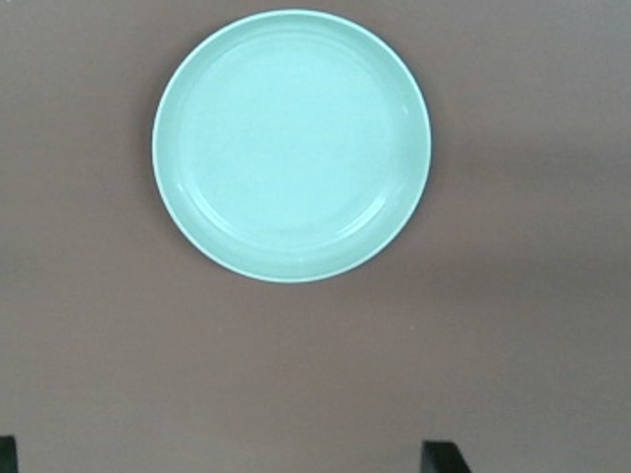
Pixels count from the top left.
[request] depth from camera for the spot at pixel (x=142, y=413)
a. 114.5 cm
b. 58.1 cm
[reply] b
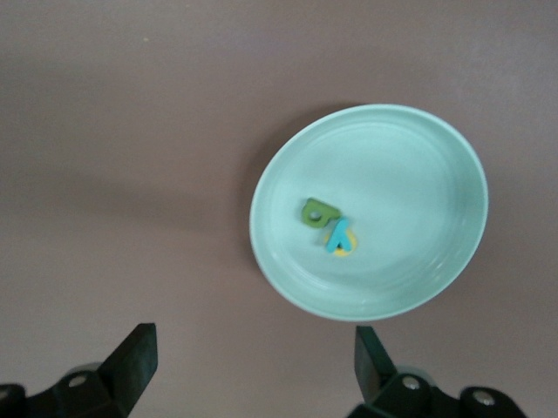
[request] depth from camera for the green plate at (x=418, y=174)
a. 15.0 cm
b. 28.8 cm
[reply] b
